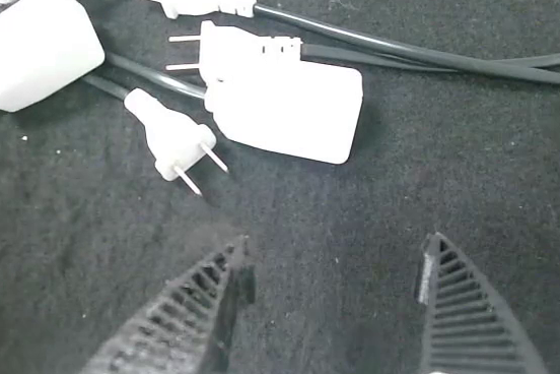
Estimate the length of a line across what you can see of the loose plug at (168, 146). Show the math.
Actual size ≈ 2.3 cm
Edges: (156, 169), (186, 116)
Size in the image = √((186 - 156)² + (169 - 116)²) = 61 px
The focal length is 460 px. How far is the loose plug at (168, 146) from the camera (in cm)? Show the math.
Depth = focal length × actual size / size in the image = 460 × 2.3 / 61 = 17.3 cm
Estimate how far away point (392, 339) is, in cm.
15.4
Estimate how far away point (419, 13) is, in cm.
18.6
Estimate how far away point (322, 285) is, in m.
0.162
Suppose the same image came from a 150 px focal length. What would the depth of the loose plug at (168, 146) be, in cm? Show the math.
Depth = focal length × actual size / size in the image = 150 × 2.3 / 61 = 5.7 cm
